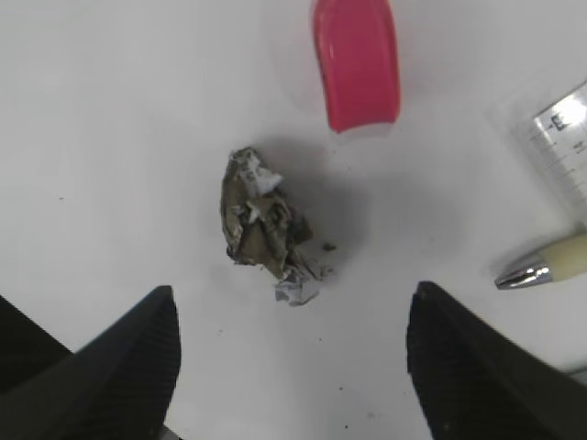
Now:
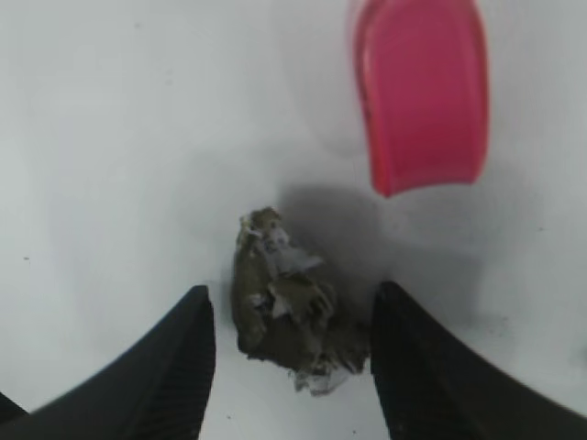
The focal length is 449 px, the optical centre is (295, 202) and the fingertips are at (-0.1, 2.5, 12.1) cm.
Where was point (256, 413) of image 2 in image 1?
[244, 324]
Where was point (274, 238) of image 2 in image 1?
[251, 167]
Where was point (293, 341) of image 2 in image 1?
[267, 246]
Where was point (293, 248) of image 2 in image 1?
[262, 169]
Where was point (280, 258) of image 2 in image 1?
[256, 184]
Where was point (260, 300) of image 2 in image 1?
[239, 210]
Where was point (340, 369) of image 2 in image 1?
[310, 279]
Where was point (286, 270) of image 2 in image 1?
[261, 193]
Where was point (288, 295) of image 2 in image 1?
[258, 205]
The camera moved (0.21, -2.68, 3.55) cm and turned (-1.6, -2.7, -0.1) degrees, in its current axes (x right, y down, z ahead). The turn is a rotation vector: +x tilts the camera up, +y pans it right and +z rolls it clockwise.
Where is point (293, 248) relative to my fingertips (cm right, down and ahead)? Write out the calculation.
In image 1: (262, 169)
Lens distortion: small
Without the rotation = (262, 169) rotated by (1.6, 2.7, 0.1) degrees = (283, 156)
Shift in y = 156 - 248 = -92 px
Pixels from centre = 156 - 202 = -46 px
Depth = (focal length × move down - pixels from centre × move ahead) / shift = (449 × (-2.68) - (-46) × 3.55) / (-92) = (-1203.32 - (-163.3)) / (-92) = -1040.02 / (-92) = 11.3 cm
Right of the camera = (x - centre x) × depth / focal length = (293 - 295) × 11.3 / 449 = -0.1 cm
Down from the camera = (y - centre y) × depth / focal length = (248 - 202) × 11.3 / 449 = 1.2 cm
Offset = (right, down, depth) - fingertips = (-0.1, 1.2, 11.3) - (-0.1, 2.5, 12.1) = (0.0, -1.3, -0.8) cm
Between the fingers? maybe
